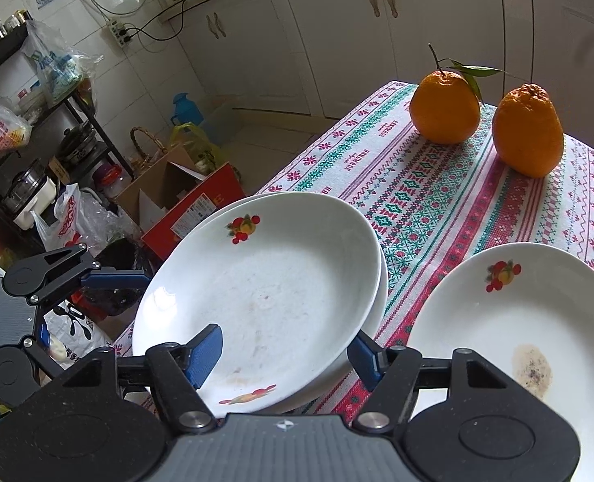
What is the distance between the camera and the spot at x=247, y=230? 23 centimeters.
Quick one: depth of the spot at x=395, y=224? 25 centimeters.
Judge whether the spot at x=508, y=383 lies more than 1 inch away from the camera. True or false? True.
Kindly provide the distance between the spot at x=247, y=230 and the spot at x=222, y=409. 14 centimeters.
